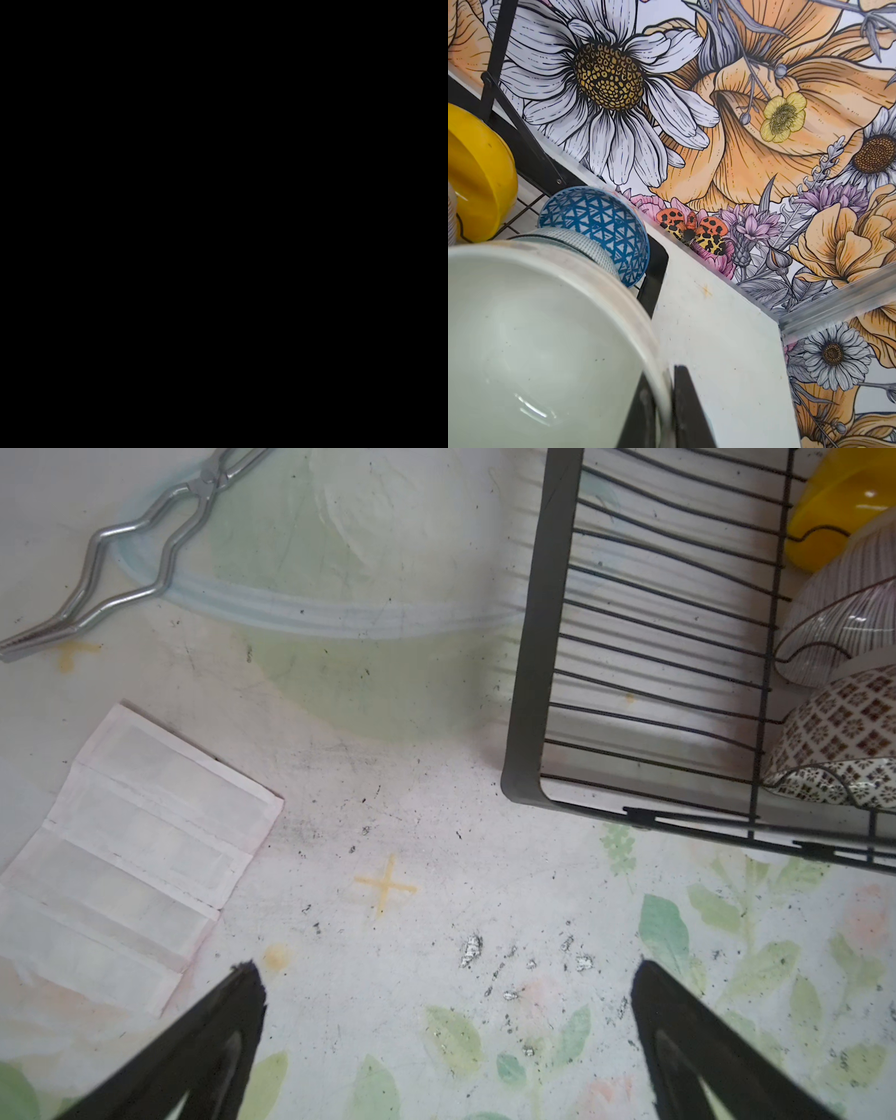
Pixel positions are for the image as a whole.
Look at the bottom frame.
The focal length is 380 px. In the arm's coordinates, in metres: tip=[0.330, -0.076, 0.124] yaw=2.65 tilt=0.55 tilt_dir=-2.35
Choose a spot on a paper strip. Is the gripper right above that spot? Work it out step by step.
Paper strip: pixel (123, 855)
Where the gripper would land: (412, 885)
Gap right in the image ≈ -0.137 m
Gap up in the image ≈ 0.020 m
Image right, in the arm's axes = (cos(yaw), sin(yaw)) = (cos(2.65), sin(2.65)) = (-0.882, 0.472)
Image up, in the arm's axes = (-sin(yaw), cos(yaw)) = (-0.472, -0.882)
Move = gap right × image right + gap up × image up = -0.137 × (-0.882, 0.472) + 0.020 × (-0.472, -0.882) = (0.111, -0.082) m
Target = tip + move = (0.330, -0.076) + (0.111, -0.082) = (0.441, -0.158) m
Distance to move = √(0.111² + (-0.082)²) = 0.138 m
Lined up (within 0.02 m)? 0.138 ≥ 0.02, so no
